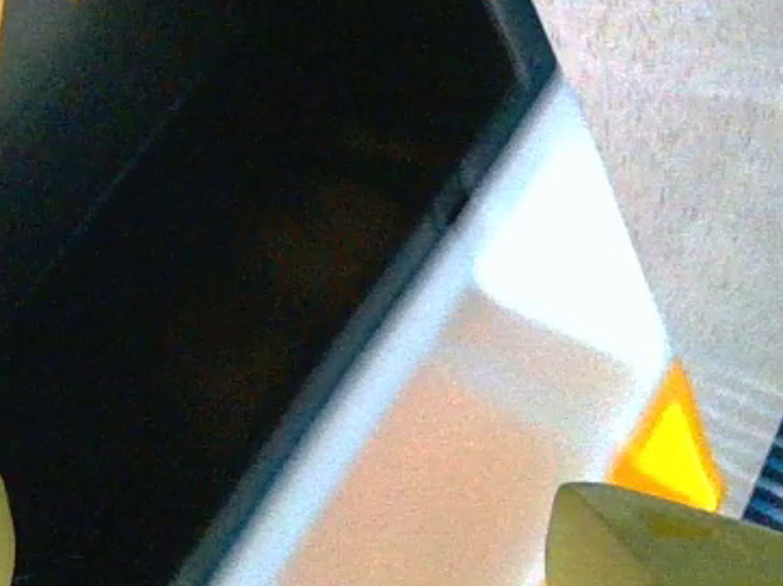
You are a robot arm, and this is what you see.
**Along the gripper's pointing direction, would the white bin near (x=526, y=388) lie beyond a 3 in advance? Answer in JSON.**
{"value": true}

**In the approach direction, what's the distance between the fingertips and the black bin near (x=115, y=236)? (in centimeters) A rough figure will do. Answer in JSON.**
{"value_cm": 9}

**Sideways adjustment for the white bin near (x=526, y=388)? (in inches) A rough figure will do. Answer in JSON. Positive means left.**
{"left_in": -3}

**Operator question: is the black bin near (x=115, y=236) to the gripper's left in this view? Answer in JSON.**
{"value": true}

